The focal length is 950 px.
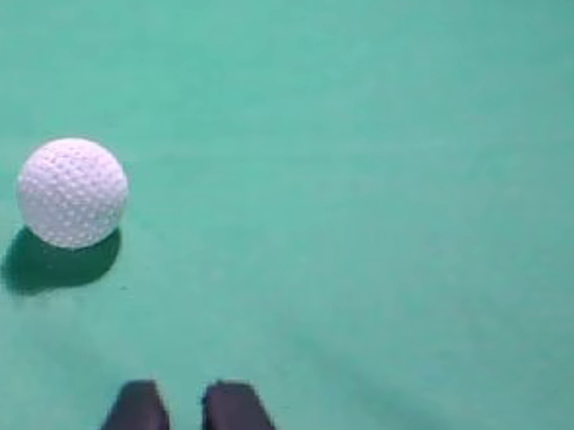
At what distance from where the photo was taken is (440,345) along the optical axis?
0.317m

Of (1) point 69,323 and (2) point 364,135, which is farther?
(2) point 364,135

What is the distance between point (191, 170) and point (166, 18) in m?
0.129

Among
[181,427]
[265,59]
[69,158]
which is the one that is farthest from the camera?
[265,59]

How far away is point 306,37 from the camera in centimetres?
46.6

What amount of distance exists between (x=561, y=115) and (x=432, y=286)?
0.388ft

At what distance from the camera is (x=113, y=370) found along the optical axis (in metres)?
0.309

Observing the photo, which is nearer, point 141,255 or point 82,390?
point 82,390

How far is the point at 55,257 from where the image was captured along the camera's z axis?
350mm

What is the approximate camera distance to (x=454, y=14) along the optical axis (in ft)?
1.573

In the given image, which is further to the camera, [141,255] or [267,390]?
[141,255]

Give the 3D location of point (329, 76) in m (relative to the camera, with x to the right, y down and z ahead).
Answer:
(0.020, -0.063, 0.440)

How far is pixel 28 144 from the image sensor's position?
405 mm

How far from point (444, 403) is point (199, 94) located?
0.194 meters

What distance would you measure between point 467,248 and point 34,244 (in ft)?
0.525

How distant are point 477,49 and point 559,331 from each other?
0.575ft

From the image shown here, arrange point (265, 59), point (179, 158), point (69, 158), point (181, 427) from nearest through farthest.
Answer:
point (181, 427) < point (69, 158) < point (179, 158) < point (265, 59)

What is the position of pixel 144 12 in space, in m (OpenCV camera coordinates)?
(-0.074, -0.106, 0.492)

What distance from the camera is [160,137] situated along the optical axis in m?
0.408

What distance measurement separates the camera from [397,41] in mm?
462

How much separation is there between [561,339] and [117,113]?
21.0 cm

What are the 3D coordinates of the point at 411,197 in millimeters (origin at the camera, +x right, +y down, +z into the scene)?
(47, -7, 373)

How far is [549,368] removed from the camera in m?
0.309
